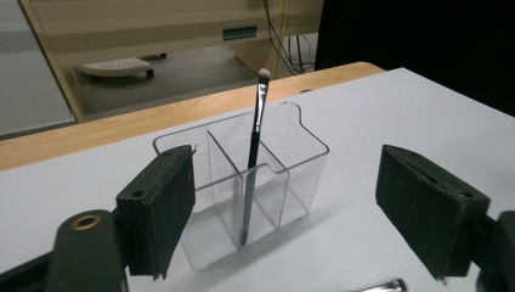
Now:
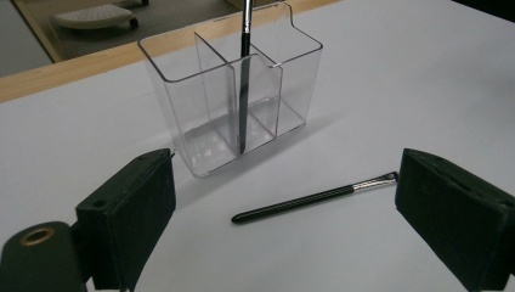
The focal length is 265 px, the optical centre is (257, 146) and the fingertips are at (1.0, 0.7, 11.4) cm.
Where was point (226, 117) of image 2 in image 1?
[230, 202]
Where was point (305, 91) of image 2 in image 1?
[311, 177]
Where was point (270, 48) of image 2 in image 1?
[278, 143]
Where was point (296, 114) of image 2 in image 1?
[300, 203]
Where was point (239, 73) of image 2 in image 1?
[246, 181]
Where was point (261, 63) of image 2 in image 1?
[269, 170]
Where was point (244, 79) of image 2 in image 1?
[251, 184]
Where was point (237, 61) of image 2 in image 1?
[246, 172]
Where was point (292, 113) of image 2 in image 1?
[296, 202]
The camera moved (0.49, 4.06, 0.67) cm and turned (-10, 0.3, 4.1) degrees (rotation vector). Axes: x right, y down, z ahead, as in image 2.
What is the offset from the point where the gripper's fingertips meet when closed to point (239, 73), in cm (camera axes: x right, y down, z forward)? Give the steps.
Match in image 1: (246, 181)
Lens distortion: small
Without the rotation = (246, 181) rotated by (10, -0.3, -4.1) degrees = (246, 135)
Shift in y = 135 − 73 = 62 px
Pixels from centre = 135 − 146 = -11 px
Depth = (focal length × move down − pixels from centre × move ahead) ÷ shift = (265 × 4.06 − (-11) × 0.67) ÷ 62 = (1075.9 − (-7.37)) ÷ 62 = 1083.27 ÷ 62 = 17.5 cm
Right of the camera = (x − centre x) × depth ÷ focal length = (239 − 257) × 17.5 ÷ 265 = -1.2 cm
Down from the camera = (y − centre y) × depth ÷ focal length = (73 − 146) × 17.5 ÷ 265 = -4.8 cm
Offset = (right, down, depth) − fingertips = (-1.2, -4.8, 17.5) − (1.0, 0.7, 11.4) = (-2.2, -5.5, 6.1) cm
Between the fingers? no
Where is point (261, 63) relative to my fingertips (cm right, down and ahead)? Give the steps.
Match in image 1: (269, 170)
Lens distortion: small
Without the rotation = (269, 170) rotated by (10, -0.3, -4.1) degrees = (268, 123)
Shift in y = 123 − 63 = 60 px
Pixels from centre = 123 − 146 = -23 px
Depth = (focal length × move down − pixels from centre × move ahead) ÷ shift = (265 × 4.06 − (-23) × 0.67) ÷ 60 = (1075.9 − (-15.41)) ÷ 60 = 1091.31 ÷ 60 = 18.2 cm
Right of the camera = (x − centre x) × depth ÷ focal length = (261 − 257) × 18.2 ÷ 265 = 0.3 cm
Down from the camera = (y − centre y) × depth ÷ focal length = (63 − 146) × 18.2 ÷ 265 = -5.7 cm
Offset = (right, down, depth) − fingertips = (0.3, -5.7, 18.2) − (1.0, 0.7, 11.4) = (-0.7, -6.4, 6.8) cm
Between the fingers? no
